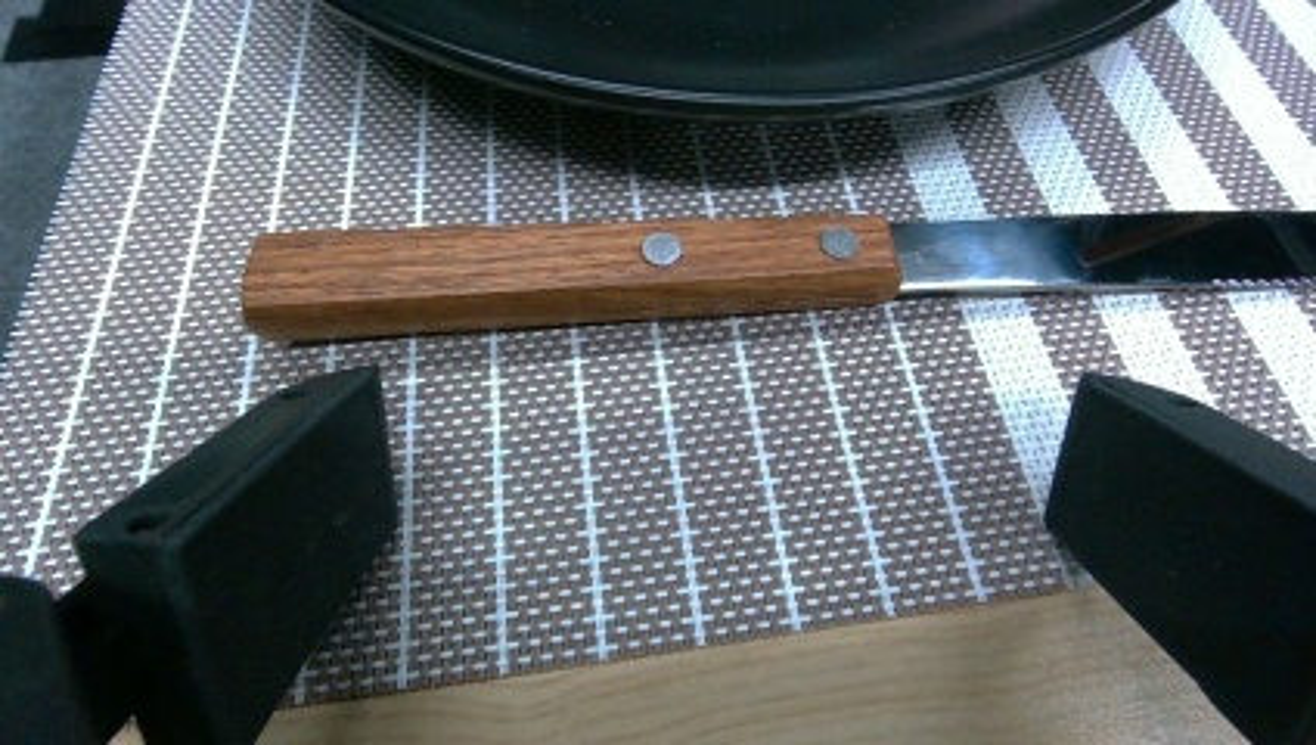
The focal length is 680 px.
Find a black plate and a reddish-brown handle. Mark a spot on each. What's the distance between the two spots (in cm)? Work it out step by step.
Black plate: pixel (718, 57), depth ≈ 11.4 cm
Reddish-brown handle: pixel (436, 280), depth ≈ 9.8 cm
Gap in the image plane ≈ 5.8 cm
Depth gap = 11.4 − 9.8 = 1.6 cm
Distance = √(gap in the image plane² + depth gap²) = √(5.8² + 1.6²) = 6.0 cm
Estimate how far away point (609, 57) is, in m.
0.11
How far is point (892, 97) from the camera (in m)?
0.10
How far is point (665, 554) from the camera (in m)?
0.09
